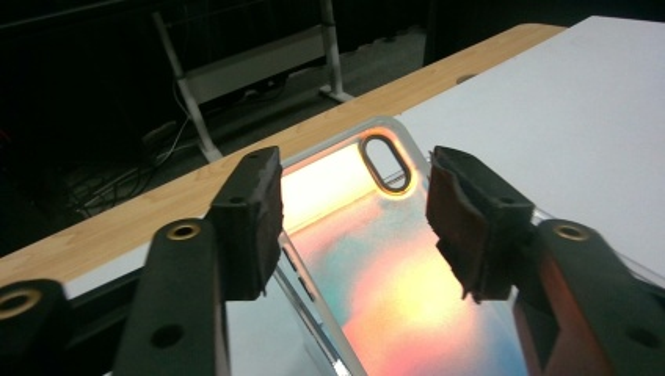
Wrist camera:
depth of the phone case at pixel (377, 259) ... 13 centimetres
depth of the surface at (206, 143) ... 148 centimetres
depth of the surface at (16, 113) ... 124 centimetres
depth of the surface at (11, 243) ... 92 centimetres
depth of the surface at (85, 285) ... 23 centimetres
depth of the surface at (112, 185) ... 148 centimetres
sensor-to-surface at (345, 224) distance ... 14 centimetres
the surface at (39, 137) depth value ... 129 centimetres
